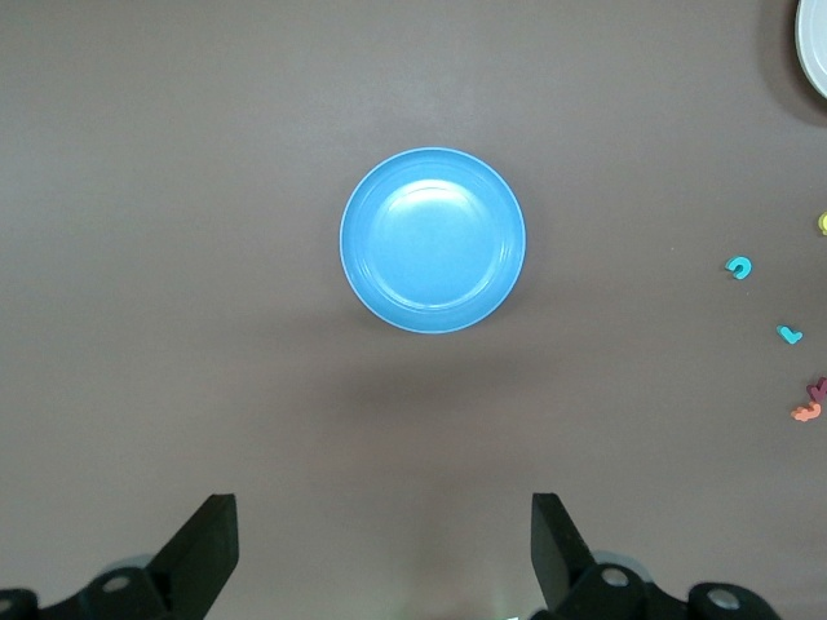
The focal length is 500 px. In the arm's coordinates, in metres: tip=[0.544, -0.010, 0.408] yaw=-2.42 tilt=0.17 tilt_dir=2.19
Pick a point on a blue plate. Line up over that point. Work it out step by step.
Blue plate: pixel (432, 240)
Spot straight below the gripper: (414, 278)
Offset right in the picture ≈ 0.021 m
Offset up in the picture ≈ 0.040 m
Picture right, in the arm's axes = (cos(yaw), sin(yaw)) = (cos(-2.42), sin(-2.42)) = (-0.751, -0.661)
Picture up, in the arm's axes = (-sin(yaw), cos(yaw)) = (0.661, -0.751)
Move = offset right × picture right + offset up × picture up = 0.021 × (-0.751, -0.661) + 0.040 × (0.661, -0.751) = (0.011, -0.044) m
Target = tip + move = (0.544, -0.010) + (0.011, -0.044) = (0.555, -0.054) m
Distance to move = √(0.011² + (-0.044)²) = 0.045 m
Already lined up (within 0.02 m)? 0.045 ≥ 0.02, so no
